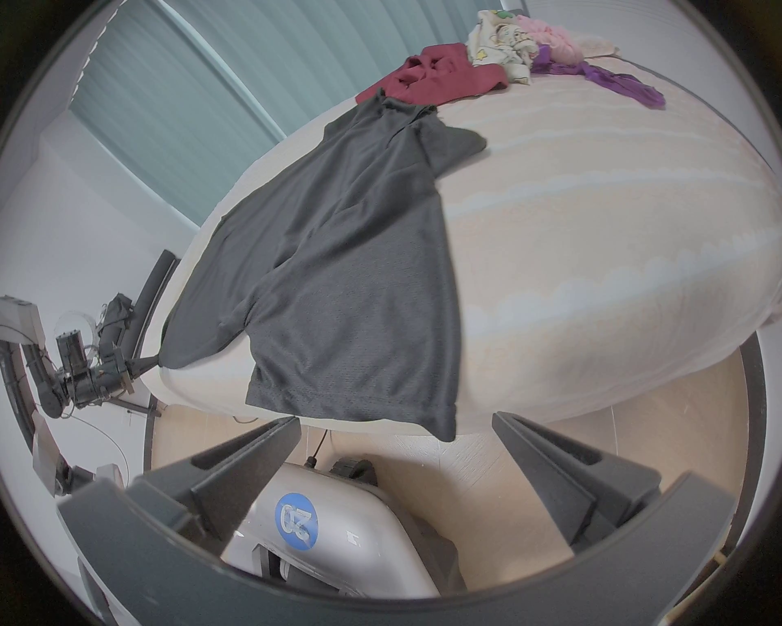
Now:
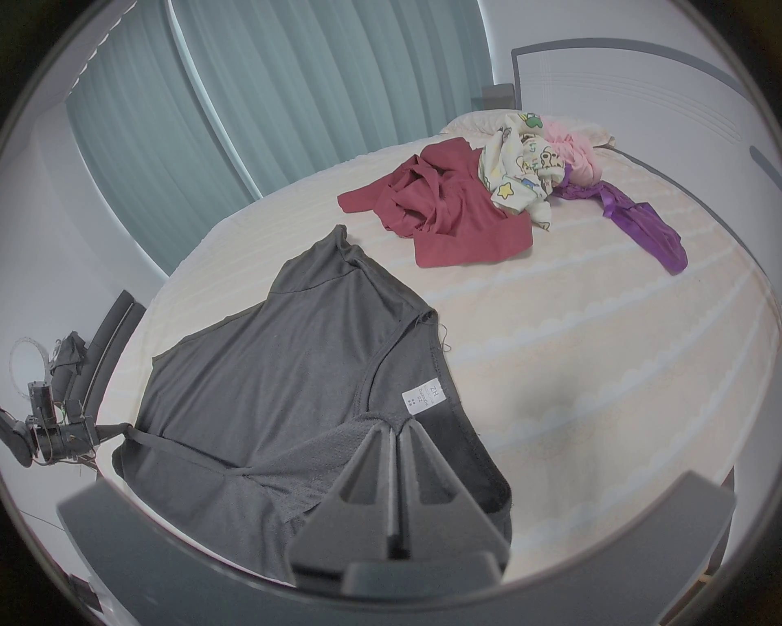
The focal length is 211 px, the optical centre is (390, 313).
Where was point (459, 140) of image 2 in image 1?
[456, 44]
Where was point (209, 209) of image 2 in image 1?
[235, 159]
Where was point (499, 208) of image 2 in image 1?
[477, 66]
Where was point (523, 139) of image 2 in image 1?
[498, 27]
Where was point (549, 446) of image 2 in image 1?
[514, 149]
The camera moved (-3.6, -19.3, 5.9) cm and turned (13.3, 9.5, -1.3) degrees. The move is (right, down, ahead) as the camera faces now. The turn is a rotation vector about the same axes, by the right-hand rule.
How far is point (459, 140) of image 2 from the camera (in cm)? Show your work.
Same point in image 1: (456, 44)
Lens distortion: too large to triangulate
Estimated depth ≈ 38.5 cm
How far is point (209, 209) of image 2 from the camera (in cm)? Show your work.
Same point in image 1: (235, 159)
Lens distortion: too large to triangulate
Estimated depth ≈ 127.7 cm
